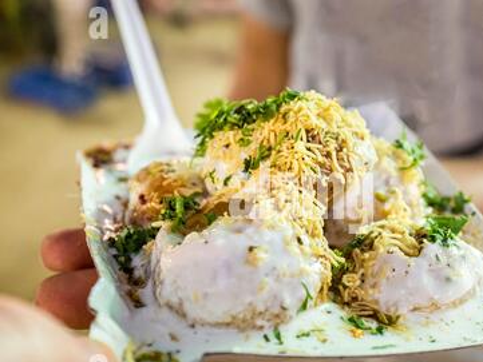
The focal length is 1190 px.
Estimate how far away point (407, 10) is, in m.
0.574
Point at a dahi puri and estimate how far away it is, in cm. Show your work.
Location: (292, 222)
Opposite edges: (126, 211), (482, 254)
Size in pixels = √((482 - 126)² + (254 - 211)²) = 359 px
Physical size ≈ 12.0 cm
Depth = focal length × physical size / size in pixels = 1190 × 12.0 / 359 = 39.8 cm
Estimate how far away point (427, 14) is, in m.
0.572
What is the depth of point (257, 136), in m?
0.409
